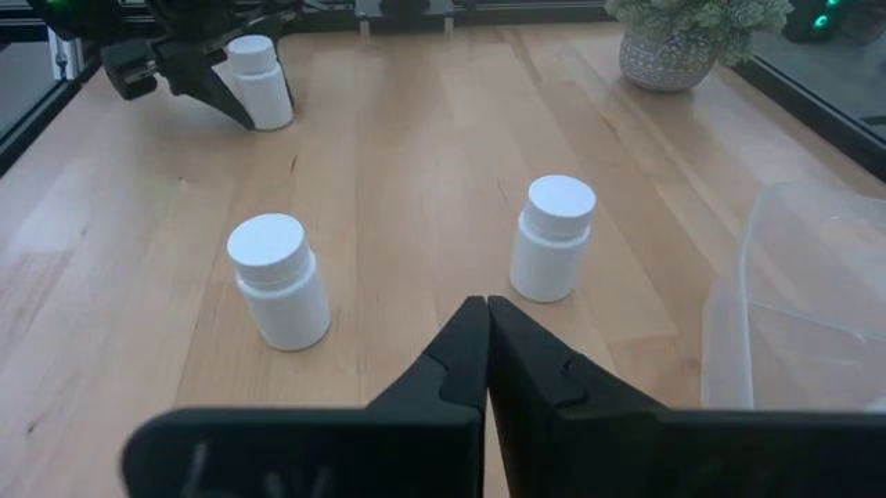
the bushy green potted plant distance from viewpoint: 16 in.
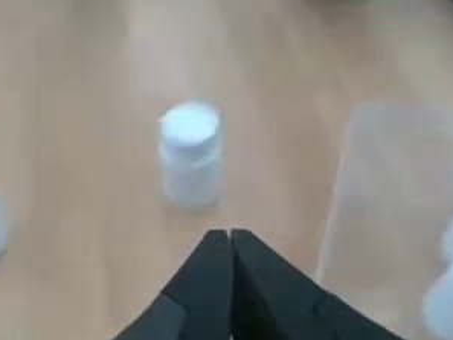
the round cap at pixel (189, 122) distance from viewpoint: 12 in.
